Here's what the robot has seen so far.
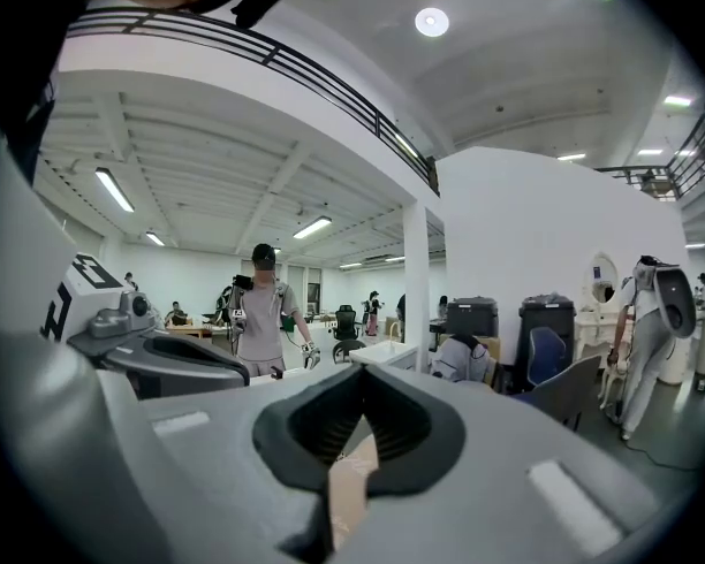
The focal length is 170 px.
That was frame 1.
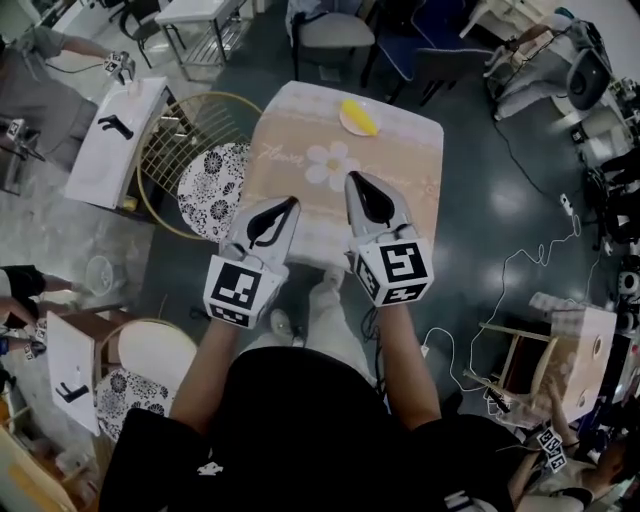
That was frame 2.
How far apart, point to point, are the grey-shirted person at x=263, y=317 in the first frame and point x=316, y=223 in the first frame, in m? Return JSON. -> {"value_m": 1.96}
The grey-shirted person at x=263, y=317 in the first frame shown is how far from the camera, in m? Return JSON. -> {"value_m": 1.28}
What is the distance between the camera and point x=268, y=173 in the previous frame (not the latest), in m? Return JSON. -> {"value_m": 1.89}
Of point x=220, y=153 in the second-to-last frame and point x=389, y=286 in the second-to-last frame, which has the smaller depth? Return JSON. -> {"value": "point x=220, y=153 in the second-to-last frame"}
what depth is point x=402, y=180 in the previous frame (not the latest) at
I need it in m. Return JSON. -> {"value_m": 1.86}
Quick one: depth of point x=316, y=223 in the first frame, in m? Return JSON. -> {"value_m": 2.79}
